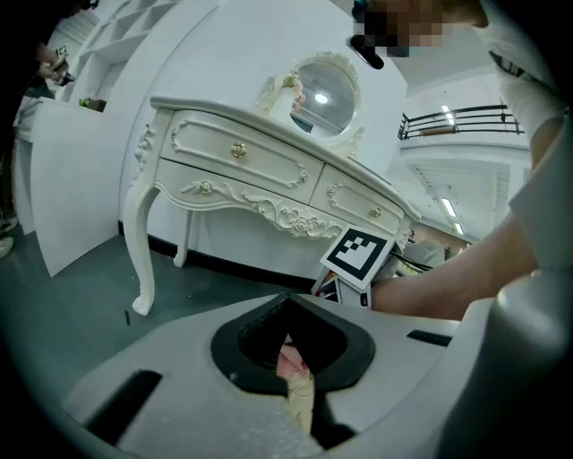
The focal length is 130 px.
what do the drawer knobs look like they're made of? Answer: gold-coloured metal, maybe brass
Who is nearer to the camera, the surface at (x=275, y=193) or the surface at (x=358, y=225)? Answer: The surface at (x=275, y=193) is in front.
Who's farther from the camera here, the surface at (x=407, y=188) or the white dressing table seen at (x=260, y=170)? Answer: I'd go with the surface at (x=407, y=188).
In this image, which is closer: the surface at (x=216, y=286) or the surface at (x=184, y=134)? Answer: It looks like the surface at (x=184, y=134) is nearer.
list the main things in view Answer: dressing table, mirror, black-and-white marker, shelves, railing, people, gripper
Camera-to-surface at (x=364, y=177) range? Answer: 324 millimetres, roughly.
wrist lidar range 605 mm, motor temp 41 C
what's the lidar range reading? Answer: 605 mm
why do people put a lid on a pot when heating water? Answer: It keeps the heat in so the water boils faster.
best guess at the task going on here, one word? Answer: unclear
